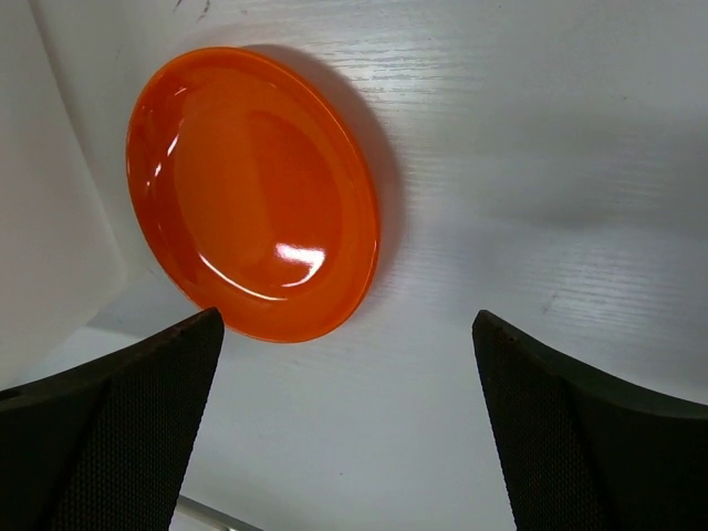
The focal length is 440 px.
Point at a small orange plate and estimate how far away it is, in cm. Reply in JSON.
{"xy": [249, 179], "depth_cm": 22.3}
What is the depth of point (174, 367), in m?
0.11
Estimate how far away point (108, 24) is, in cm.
22.6
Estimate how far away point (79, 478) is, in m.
0.07
